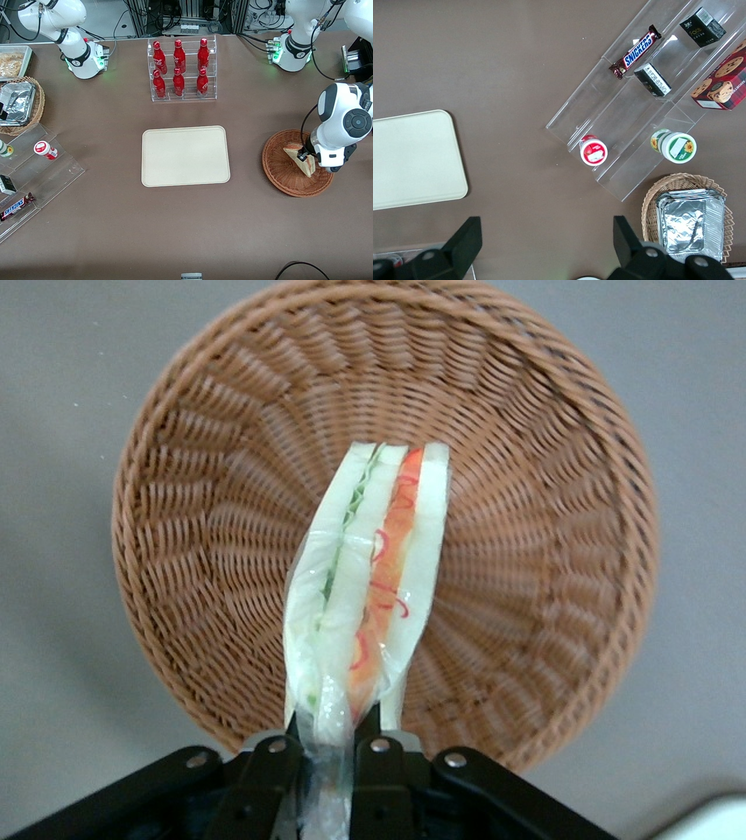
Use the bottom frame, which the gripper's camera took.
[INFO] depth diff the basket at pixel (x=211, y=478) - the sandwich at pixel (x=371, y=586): 13 cm
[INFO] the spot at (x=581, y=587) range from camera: 25 cm
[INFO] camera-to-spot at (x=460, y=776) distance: 10 cm
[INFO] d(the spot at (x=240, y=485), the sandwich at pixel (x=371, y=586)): 16 cm
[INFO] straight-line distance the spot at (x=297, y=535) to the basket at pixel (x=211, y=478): 7 cm
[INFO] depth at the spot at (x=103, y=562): 32 cm
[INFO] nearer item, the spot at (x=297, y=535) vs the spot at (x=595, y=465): the spot at (x=595, y=465)
